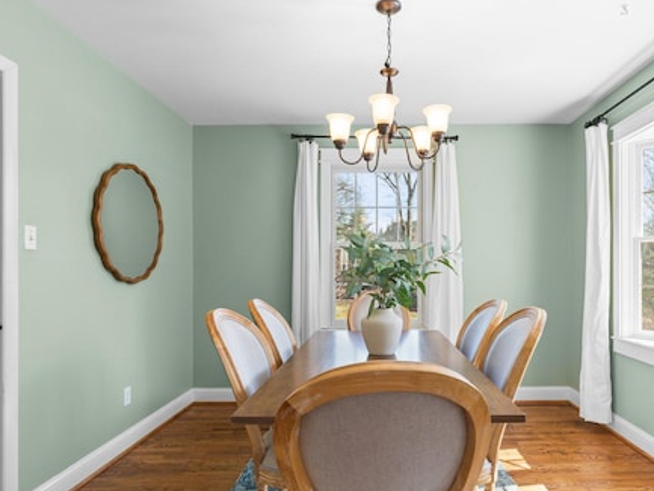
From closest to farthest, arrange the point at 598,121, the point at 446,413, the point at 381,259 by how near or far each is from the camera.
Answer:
the point at 446,413, the point at 381,259, the point at 598,121

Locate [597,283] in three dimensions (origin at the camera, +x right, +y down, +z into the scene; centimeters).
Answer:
(199, 28, 342)

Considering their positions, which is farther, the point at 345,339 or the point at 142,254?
the point at 142,254

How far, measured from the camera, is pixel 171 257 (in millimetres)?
4180

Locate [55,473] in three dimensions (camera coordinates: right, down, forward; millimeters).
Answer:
(-1394, 1187, 2669)

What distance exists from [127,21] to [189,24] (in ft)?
1.05

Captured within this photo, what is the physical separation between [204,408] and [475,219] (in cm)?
285

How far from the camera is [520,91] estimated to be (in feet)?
11.6

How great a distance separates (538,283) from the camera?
165 inches

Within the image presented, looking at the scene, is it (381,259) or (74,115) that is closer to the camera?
(381,259)

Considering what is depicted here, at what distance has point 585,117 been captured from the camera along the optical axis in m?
3.91

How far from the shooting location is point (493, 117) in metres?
4.12

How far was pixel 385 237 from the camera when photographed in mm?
4491

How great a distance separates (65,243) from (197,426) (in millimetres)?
1729

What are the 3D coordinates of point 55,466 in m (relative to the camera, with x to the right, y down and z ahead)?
(-1.39, 1.15, 2.67)

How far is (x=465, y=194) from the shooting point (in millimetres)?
4287

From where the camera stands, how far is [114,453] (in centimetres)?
320

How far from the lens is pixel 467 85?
3.46 metres

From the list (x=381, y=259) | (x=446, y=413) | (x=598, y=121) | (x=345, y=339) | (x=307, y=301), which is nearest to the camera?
(x=446, y=413)

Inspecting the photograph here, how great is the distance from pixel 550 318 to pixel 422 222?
1.41m

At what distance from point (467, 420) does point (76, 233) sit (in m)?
2.59

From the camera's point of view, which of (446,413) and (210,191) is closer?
(446,413)

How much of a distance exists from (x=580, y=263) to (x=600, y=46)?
181 centimetres
